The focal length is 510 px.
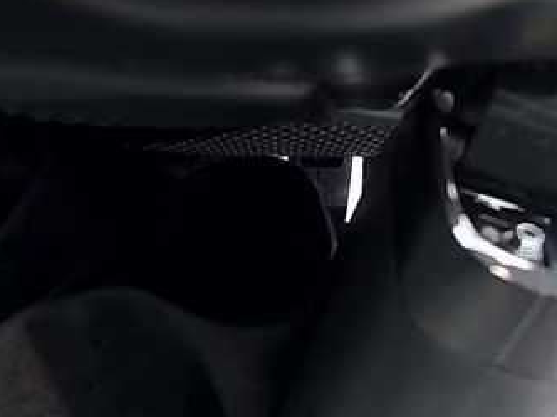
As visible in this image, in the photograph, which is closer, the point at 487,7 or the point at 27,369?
the point at 487,7

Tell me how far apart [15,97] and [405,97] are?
49mm

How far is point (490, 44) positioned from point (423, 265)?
0.082 feet

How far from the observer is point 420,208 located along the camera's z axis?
5.9 cm

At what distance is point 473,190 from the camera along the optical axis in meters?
0.061

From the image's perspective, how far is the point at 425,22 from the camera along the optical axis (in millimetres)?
52

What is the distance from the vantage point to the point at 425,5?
5.1cm

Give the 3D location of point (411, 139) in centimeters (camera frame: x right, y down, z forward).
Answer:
(1.7, -0.9, 6.5)

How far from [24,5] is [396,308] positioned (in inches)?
2.06

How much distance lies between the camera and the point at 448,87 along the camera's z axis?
64 mm

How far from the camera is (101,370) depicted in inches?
2.93

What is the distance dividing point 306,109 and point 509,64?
0.079 ft

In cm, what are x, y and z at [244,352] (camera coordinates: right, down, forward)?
(-0.5, 2.2, 7.5)

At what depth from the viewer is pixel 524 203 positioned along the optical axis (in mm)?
62

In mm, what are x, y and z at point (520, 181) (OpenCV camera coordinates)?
(29, -3, 60)

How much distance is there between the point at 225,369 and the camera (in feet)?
0.248

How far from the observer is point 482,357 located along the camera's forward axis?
0.059 metres

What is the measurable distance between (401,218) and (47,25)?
0.044 meters
